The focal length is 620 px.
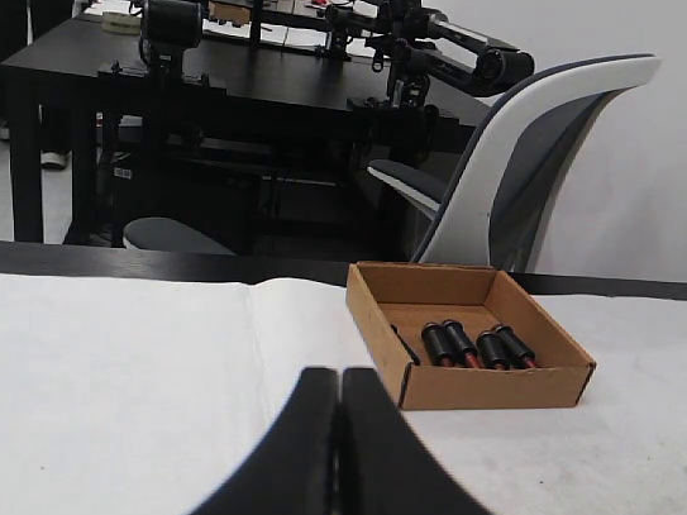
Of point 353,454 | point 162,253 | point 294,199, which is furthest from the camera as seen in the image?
point 294,199

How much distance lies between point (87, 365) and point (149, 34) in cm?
82.6

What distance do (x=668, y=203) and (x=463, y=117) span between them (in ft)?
1.661

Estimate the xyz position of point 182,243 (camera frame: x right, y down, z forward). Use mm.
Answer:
(-194, -17, 753)

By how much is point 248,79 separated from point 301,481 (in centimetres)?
138.1

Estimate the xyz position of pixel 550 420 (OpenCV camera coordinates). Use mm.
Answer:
(153, 120, 469)

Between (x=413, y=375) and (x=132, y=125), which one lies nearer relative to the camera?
(x=413, y=375)

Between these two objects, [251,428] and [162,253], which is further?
[162,253]

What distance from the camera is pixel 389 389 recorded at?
460 mm

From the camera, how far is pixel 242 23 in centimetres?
184.5

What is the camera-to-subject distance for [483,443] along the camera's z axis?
431 millimetres

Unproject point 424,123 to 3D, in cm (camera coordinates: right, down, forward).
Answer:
(17.6, -29.2, 135.6)

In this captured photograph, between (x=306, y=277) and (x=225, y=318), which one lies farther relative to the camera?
(x=306, y=277)

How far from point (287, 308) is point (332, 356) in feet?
0.238

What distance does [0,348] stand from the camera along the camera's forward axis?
42.7 cm

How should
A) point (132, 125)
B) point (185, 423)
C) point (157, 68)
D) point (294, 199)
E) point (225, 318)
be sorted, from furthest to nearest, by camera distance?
point (294, 199), point (132, 125), point (157, 68), point (225, 318), point (185, 423)

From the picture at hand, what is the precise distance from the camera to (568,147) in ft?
2.838

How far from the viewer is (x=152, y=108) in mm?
1208

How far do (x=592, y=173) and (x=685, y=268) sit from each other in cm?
30.0

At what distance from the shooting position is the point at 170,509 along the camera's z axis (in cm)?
33.3

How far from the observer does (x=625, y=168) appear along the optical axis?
1213 millimetres

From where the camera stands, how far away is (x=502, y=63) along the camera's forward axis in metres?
0.941

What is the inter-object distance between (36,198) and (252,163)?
1.290 meters
